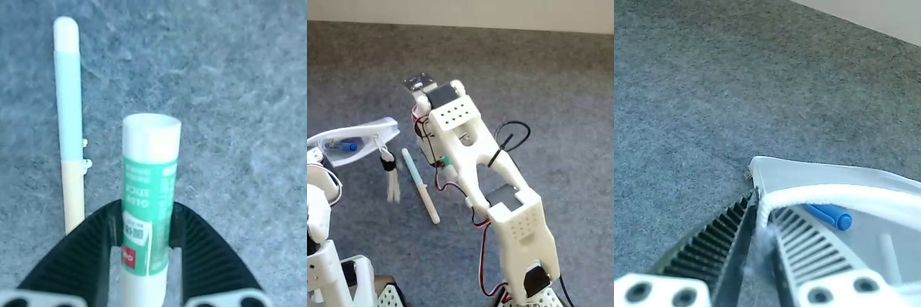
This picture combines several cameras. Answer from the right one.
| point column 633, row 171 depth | 290 mm |
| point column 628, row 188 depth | 280 mm |
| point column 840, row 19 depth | 433 mm |
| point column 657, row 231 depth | 260 mm |
